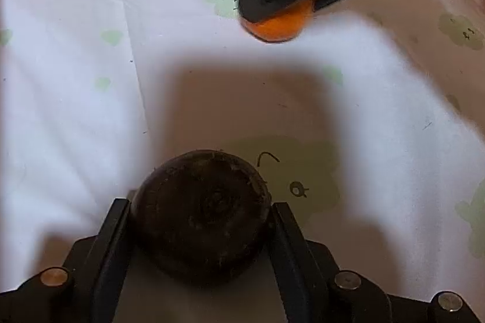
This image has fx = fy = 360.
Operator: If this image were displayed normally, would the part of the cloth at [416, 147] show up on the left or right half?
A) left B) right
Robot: B) right
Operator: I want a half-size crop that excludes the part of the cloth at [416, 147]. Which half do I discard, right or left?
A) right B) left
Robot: A) right
